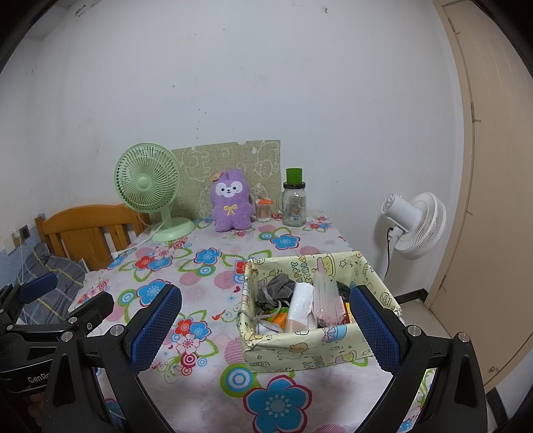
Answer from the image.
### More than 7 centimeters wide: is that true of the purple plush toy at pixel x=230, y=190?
yes

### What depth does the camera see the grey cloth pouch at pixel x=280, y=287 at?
I'd estimate 284 millimeters.

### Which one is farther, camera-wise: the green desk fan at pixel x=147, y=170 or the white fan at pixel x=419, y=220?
I think the white fan.

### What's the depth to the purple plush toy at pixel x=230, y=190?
Around 670 millimeters.

